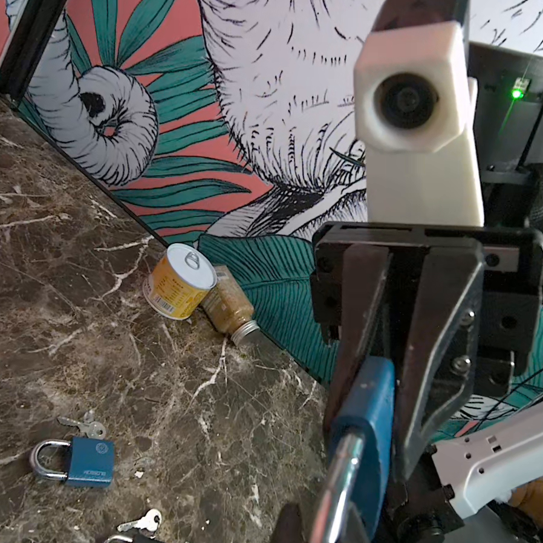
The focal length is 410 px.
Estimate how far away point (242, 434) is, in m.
0.499
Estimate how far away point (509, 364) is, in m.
0.177
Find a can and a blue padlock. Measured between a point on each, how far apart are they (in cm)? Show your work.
Can: at (181, 280), depth ~ 51.2 cm
Blue padlock: at (92, 453), depth ~ 34.8 cm
Offset across the image ~ 14.4 cm
Depth offset = 51.2 - 34.8 = 16.4 cm
Straight-line distance = sqrt(offset across the image**2 + depth offset**2) = sqrt(14.4**2 + 16.4**2) = 21.8 cm
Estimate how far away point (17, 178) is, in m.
0.516
